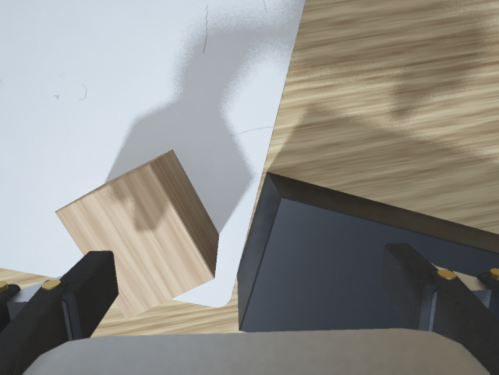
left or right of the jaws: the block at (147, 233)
left

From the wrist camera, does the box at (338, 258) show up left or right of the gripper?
right

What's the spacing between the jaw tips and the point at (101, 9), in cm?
15.4 cm

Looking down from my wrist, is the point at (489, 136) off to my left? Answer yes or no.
no

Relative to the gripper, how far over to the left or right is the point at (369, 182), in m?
0.075 m to the right

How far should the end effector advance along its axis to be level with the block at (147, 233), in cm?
2.5 cm

